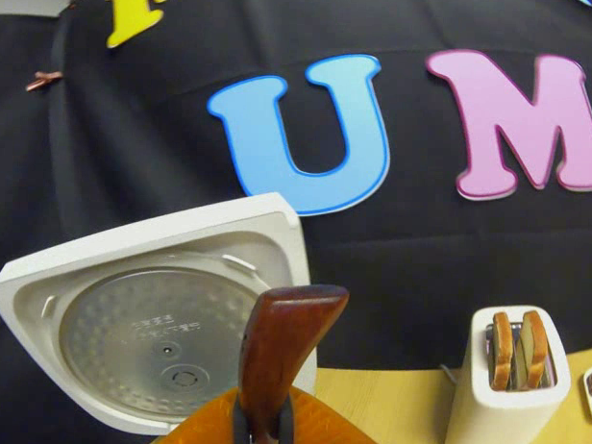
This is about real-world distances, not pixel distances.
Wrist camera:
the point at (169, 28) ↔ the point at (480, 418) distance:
93.1 centimetres
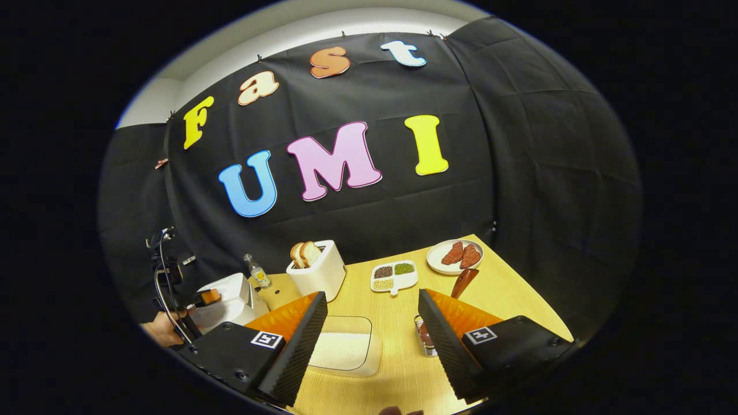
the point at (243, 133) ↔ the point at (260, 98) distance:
22.1 centimetres
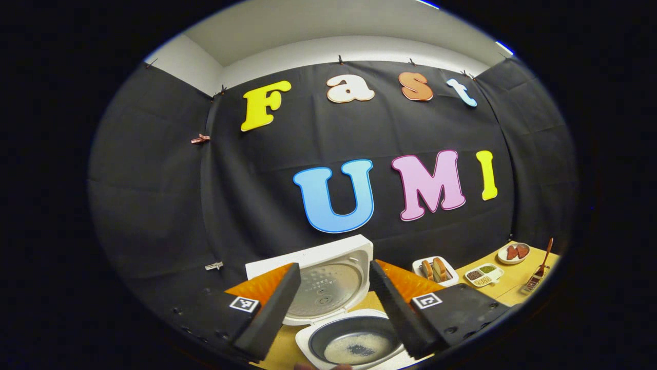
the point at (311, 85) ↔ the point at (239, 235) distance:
91.7 centimetres
